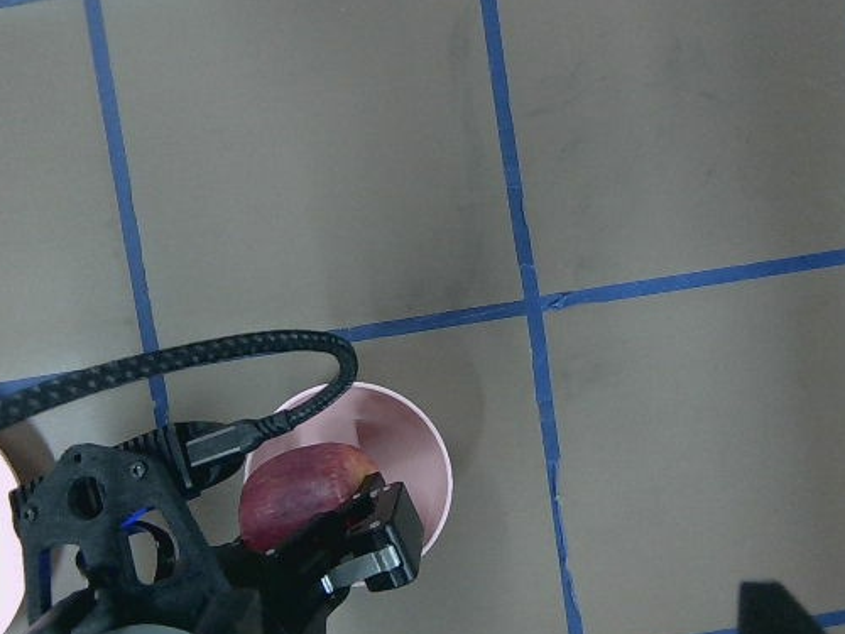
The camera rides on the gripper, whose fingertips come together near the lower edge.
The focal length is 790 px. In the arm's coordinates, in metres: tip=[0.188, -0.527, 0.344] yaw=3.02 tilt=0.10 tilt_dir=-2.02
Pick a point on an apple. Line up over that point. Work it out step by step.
Apple: at (306, 480)
Where the gripper would land: (443, 406)
Offset right in the image ≈ -0.069 m
Offset up in the image ≈ -0.019 m
Image right, in the arm's axes = (cos(yaw), sin(yaw)) = (cos(3.02), sin(3.02)) = (-0.993, 0.121)
Image up, in the arm's axes = (-sin(yaw), cos(yaw)) = (-0.121, -0.993)
Move = offset right · image right + offset up · image up = -0.069 · (-0.993, 0.121) + (-0.019) · (-0.121, -0.993) = (0.071, 0.011) m
New position = tip + move = (0.188, -0.527) + (0.071, 0.011) = (0.259, -0.516) m
Length of the move = √(0.071² + 0.011²) = 0.072 m
Already lined up (within 0.02 m)? 0.072 ≥ 0.02, so no
